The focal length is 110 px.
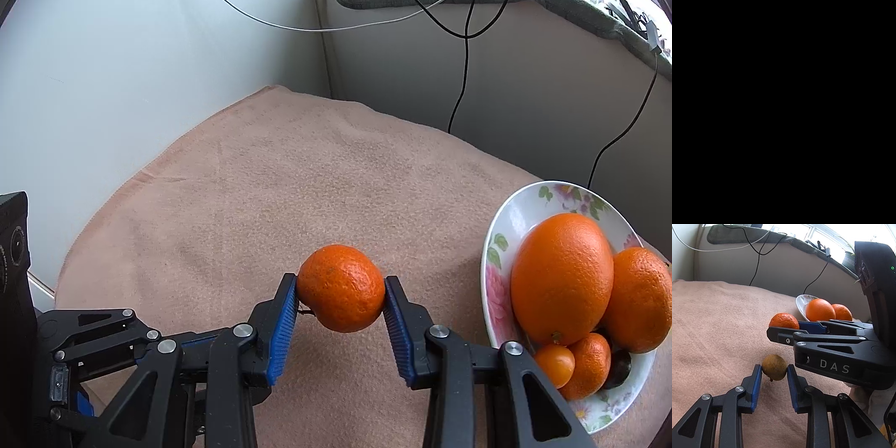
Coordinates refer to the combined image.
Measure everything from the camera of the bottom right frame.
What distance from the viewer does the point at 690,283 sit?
8.12 inches

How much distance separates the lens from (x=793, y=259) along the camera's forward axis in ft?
1.19

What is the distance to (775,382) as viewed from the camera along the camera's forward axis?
0.13m

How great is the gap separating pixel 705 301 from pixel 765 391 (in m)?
0.21

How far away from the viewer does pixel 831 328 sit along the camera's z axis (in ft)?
0.47

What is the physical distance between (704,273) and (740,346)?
0.40m

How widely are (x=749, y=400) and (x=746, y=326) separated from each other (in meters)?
0.14

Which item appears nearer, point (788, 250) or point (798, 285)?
point (788, 250)

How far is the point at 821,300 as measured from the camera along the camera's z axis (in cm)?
22.6

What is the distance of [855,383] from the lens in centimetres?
5.6

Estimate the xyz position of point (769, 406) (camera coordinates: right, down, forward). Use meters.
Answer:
(-0.015, 0.080, 0.110)

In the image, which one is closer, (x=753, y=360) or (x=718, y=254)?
(x=753, y=360)

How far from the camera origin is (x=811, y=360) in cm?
7.2

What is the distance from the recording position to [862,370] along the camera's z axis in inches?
2.04

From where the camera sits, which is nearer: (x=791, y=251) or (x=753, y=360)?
(x=753, y=360)

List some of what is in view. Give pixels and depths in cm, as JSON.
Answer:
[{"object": "small speckled yellow-brown fruit", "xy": [775, 366], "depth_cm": 11.0}, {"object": "peach-pink blanket", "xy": [703, 326], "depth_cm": 14.5}, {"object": "bowl", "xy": [801, 303], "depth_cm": 27.2}]

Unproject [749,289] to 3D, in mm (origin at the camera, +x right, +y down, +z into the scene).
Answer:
(-88, -123, 270)

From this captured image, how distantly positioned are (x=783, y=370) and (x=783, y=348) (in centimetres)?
7.0
